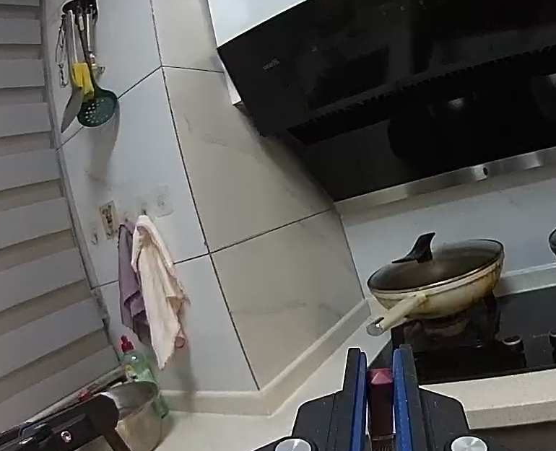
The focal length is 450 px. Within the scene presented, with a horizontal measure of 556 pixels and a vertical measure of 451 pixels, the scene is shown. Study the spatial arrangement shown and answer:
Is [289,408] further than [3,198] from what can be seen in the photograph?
No

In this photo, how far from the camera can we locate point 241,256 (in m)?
0.960

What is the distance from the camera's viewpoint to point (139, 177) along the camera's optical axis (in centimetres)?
96.2

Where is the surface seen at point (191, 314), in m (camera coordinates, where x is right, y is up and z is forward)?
(-0.191, -0.187, 0.947)

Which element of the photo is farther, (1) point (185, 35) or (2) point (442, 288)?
(1) point (185, 35)

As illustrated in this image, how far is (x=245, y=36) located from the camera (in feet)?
3.074

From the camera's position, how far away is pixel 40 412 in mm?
917

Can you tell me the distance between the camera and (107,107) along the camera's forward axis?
0.959m

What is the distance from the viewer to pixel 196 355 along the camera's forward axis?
97.2 cm

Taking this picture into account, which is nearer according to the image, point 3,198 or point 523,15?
point 523,15

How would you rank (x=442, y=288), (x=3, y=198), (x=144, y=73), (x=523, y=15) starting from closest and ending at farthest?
(x=523, y=15) → (x=442, y=288) → (x=144, y=73) → (x=3, y=198)

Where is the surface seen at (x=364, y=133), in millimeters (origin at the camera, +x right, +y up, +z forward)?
(211, 231, 1095)

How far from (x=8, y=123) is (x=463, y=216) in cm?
127.4

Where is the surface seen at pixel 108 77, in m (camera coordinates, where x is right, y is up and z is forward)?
(-0.417, 0.347, 0.977)

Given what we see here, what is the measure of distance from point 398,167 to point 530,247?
0.421 meters

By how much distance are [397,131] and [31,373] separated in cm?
108.5

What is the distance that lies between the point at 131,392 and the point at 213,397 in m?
0.211

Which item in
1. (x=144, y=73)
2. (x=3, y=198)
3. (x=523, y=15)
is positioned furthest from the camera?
(x=3, y=198)

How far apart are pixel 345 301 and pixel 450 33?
0.798 meters

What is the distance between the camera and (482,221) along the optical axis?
1.125 metres

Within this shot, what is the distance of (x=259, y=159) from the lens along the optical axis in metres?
1.088

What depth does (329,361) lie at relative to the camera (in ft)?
3.518

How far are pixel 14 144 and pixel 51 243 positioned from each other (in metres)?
0.281
